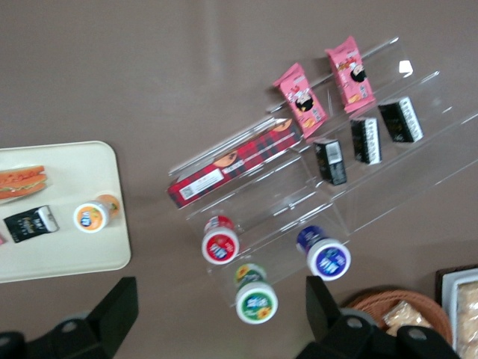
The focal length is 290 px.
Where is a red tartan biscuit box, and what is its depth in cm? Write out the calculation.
Pixel: (279, 137)
Edge pixels: (171, 197), (297, 127)
Size in pixels = √((297 - 171)² + (197 - 127)²) = 144 px
Actual size ≈ 23.9 cm
Distance = focal length · actual size / size in pixels = 290 · 23.9 / 144 = 48.1 cm
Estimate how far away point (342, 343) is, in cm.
8.4
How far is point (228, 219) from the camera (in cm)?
51.5
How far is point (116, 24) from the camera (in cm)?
53.1
